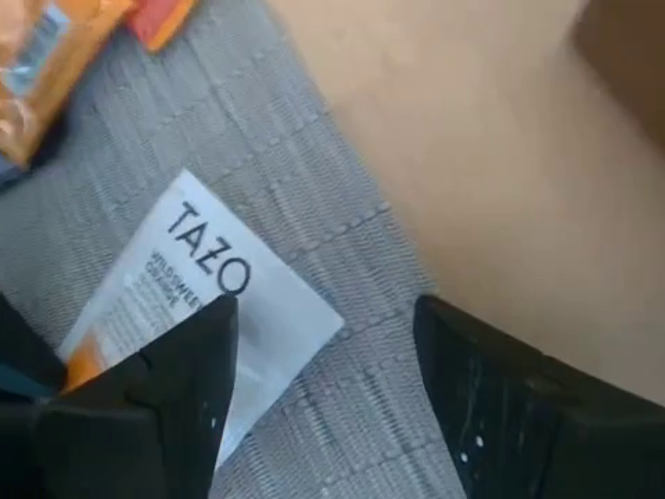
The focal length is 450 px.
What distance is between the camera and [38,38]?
0.136m

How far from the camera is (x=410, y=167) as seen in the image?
11.7 cm

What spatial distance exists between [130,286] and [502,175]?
10.7cm

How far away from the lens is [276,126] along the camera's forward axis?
0.413ft

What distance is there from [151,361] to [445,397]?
0.058m

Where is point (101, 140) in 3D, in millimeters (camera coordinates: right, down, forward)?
(-75, -36, 139)

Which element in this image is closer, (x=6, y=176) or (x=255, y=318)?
(x=255, y=318)

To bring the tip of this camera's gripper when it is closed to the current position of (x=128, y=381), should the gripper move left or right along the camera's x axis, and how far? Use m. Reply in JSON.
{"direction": "left", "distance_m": 0.029}

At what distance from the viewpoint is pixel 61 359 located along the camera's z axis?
5.24 inches

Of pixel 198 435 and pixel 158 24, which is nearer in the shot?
pixel 198 435

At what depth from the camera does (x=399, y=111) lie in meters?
0.119

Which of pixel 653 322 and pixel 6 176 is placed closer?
pixel 653 322

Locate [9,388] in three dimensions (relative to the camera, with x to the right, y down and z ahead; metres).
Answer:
(-0.097, 0.042, 0.125)

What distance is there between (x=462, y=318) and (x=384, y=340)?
0.027m

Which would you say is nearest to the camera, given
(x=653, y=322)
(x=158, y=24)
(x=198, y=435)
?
(x=198, y=435)

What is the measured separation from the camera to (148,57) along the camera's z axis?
137 mm

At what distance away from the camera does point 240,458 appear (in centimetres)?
12.3

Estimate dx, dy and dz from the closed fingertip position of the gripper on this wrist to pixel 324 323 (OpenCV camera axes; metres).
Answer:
(-0.002, 0.001, 0.008)

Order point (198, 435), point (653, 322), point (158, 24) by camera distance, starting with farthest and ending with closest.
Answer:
point (158, 24), point (653, 322), point (198, 435)

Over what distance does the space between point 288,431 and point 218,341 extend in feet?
0.168

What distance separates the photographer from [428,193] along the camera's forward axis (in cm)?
11.6

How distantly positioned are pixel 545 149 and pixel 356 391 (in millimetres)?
75

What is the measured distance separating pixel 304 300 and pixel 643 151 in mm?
85

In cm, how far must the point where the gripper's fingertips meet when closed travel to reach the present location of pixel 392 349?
1.8

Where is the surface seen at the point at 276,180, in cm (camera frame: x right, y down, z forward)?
(-1.6, -1.9, 12.5)

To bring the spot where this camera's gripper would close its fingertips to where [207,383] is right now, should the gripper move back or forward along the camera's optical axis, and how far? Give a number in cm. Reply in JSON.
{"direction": "back", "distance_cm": 3.4}

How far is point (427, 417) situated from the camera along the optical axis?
113mm
